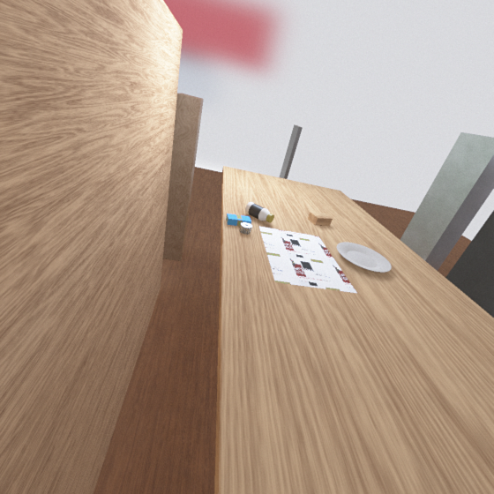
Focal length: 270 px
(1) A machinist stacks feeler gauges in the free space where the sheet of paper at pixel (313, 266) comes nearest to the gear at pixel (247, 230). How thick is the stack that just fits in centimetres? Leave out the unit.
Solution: 3.5
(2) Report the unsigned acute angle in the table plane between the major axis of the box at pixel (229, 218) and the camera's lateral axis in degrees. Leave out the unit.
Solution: 11
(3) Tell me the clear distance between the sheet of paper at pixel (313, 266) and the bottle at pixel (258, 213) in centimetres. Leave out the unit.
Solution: 2.4
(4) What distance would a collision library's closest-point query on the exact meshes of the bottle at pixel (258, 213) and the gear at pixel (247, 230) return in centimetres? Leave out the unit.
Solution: 9.0
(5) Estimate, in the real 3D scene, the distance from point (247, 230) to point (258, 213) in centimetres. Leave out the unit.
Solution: 12.4
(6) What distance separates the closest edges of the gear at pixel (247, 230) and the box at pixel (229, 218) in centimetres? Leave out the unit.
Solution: 1.6
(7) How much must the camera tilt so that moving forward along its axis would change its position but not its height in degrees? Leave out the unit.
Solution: 28
